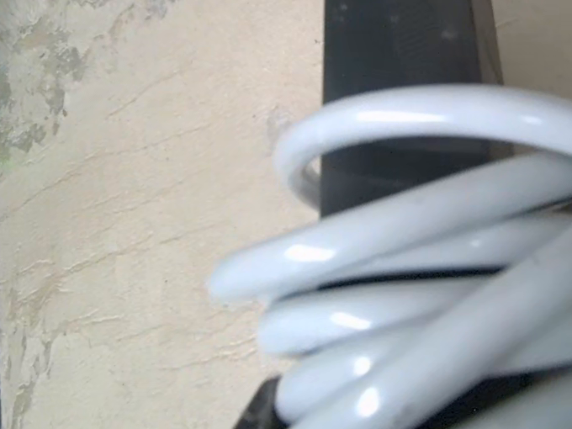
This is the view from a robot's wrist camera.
point 56,122 depth value: 12.6 inches
true distance point 325,114 to point 303,58: 5.5 inches
point 325,114 distance from viewpoint: 3.3 inches
measured depth of point 59,163: 12.2 inches
depth of point 145,16: 11.3 inches
point 130,33 z distance from camera: 11.5 inches
point 109,140 depth estimate: 11.3 inches
